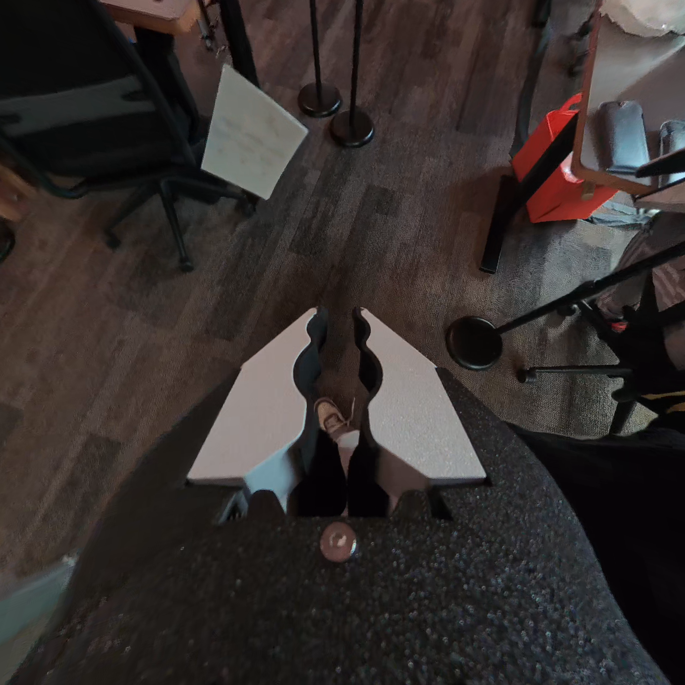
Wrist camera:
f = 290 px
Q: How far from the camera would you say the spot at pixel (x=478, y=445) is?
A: 7cm
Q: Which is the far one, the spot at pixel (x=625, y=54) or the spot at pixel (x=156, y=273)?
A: The spot at pixel (x=156, y=273)
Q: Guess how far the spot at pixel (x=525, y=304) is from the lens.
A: 134cm
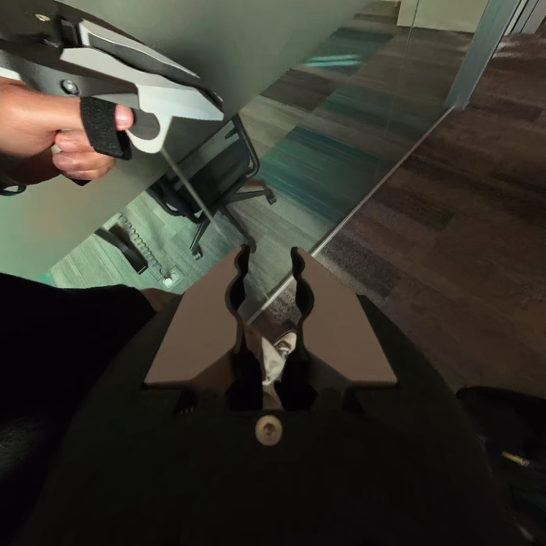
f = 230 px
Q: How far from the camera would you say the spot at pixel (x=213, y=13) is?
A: 39cm
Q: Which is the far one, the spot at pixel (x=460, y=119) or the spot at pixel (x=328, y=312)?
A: The spot at pixel (x=460, y=119)
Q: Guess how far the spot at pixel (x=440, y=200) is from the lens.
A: 135cm
